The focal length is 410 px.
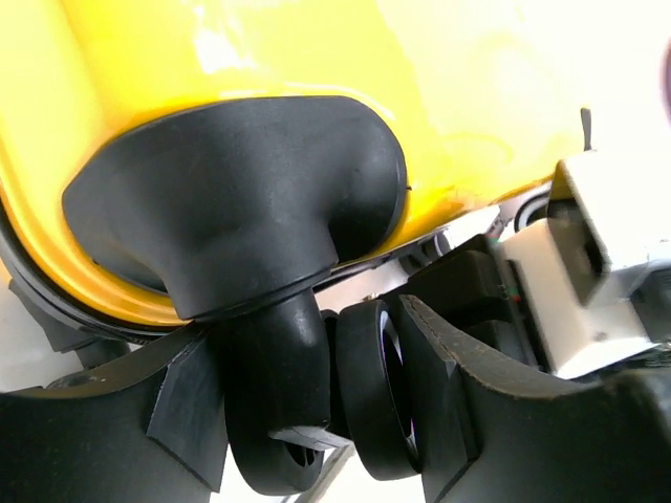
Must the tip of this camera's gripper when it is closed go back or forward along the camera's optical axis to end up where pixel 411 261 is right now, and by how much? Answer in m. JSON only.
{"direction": "forward", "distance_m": 0.346}

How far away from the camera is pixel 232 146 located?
82 millimetres

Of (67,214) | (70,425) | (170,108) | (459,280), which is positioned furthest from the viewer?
(459,280)

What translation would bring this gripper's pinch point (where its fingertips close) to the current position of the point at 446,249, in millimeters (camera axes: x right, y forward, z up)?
(146, 351, 27)

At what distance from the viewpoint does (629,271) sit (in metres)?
0.119

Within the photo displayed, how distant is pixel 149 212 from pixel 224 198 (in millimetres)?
18

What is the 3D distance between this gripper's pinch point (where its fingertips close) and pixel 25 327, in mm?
183

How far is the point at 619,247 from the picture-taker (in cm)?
11.9

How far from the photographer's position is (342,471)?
0.348 m

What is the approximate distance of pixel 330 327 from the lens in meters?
0.117

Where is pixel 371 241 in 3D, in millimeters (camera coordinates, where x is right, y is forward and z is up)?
(12, 123, 5)

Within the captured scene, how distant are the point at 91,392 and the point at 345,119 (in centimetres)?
7.9

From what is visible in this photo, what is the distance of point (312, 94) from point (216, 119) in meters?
0.027

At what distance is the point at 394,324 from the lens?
0.454 feet

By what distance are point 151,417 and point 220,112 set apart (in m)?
0.059

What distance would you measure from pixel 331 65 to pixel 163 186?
0.051m

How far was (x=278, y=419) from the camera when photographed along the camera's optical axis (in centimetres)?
10.1

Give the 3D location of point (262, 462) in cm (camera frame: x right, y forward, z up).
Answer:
(-1.9, 10.7, -5.4)

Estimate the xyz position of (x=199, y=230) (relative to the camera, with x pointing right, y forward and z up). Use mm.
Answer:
(-28, 86, 6)

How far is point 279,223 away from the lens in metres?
0.089

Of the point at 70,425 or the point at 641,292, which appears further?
the point at 641,292

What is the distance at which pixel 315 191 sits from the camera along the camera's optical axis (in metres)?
0.097

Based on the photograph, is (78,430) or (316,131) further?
(316,131)

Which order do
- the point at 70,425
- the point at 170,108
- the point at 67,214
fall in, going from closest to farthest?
the point at 70,425, the point at 170,108, the point at 67,214

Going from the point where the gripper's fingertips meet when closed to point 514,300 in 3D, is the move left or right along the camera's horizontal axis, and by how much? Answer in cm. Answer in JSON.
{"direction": "right", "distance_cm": 7.9}

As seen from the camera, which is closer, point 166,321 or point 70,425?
point 70,425

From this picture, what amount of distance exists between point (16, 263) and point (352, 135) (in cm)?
11.0
